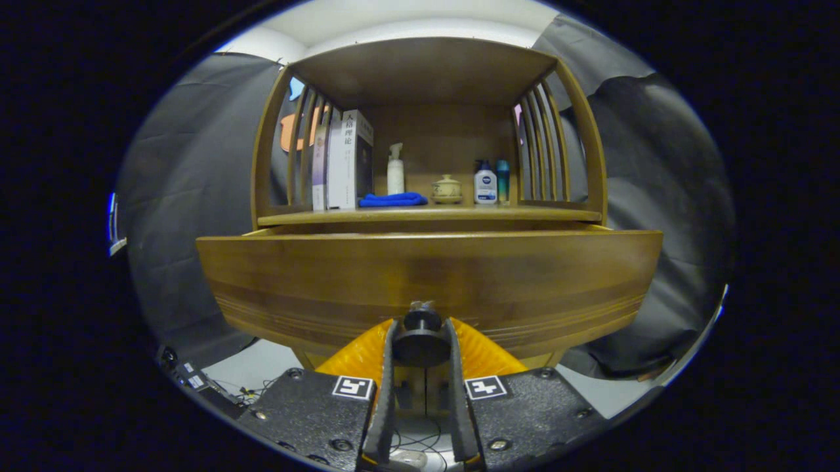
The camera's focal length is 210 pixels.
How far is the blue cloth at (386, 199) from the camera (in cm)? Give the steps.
Real span ≈ 13.9 cm
Edge pixels: (360, 200), (425, 198)
Span in pixels = √((425 − 360)² + (200 − 198)²) = 65 px
Depth = focal length × real span / span in pixels = 210 × 13.9 / 65 = 44.9 cm
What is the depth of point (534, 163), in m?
0.429
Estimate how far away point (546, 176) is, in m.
0.393
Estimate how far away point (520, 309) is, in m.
0.142
